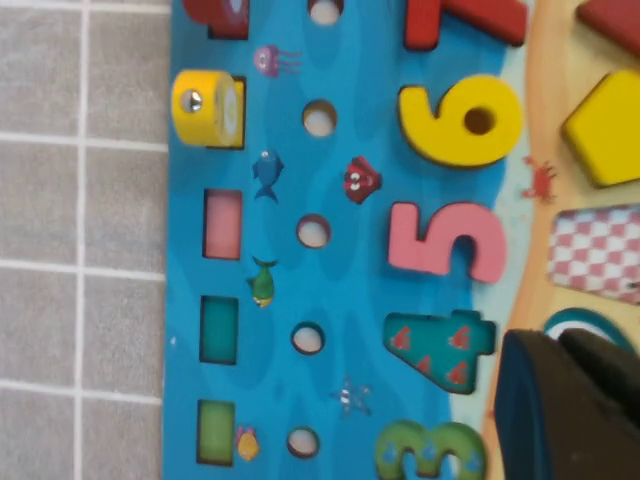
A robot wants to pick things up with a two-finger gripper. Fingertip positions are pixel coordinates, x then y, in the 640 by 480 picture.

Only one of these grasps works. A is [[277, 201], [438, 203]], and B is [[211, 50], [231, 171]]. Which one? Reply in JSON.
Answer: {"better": "B", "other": "misses"}

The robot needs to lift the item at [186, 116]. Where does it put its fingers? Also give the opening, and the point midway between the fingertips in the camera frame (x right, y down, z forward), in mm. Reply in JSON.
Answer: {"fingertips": [[163, 112], [270, 112]], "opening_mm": 35, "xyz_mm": [-34, -44, 199]}

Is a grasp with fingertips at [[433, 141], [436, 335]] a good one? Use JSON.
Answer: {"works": false, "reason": "blocked"}

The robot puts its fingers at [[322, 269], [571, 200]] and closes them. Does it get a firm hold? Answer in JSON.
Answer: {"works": true}

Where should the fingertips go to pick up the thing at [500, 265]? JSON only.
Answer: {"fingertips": [[321, 279], [577, 206]]}

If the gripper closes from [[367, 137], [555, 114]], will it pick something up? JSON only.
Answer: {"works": true}

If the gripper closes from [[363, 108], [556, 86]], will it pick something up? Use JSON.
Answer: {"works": true}

